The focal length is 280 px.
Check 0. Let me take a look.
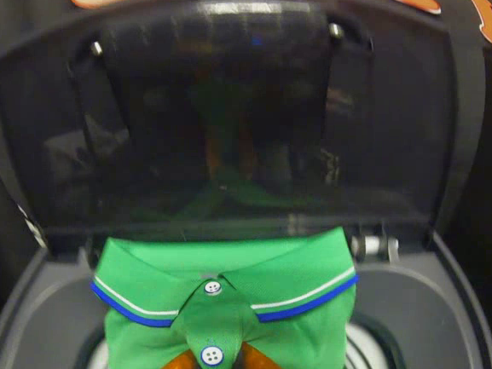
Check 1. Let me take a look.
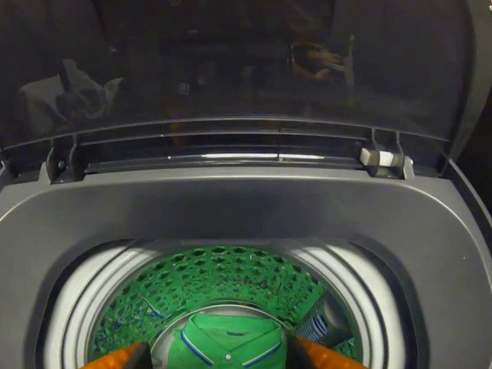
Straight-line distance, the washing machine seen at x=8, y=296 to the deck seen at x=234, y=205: 18.8 cm.
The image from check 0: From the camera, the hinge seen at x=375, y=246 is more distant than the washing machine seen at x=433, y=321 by 6.1 cm.
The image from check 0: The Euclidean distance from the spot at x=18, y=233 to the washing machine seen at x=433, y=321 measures 89.8 cm.
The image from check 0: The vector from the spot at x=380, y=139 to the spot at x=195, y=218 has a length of 17.0 cm.
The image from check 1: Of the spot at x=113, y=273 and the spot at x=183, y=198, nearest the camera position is the spot at x=183, y=198.
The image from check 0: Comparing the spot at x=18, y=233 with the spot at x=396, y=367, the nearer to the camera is the spot at x=396, y=367.
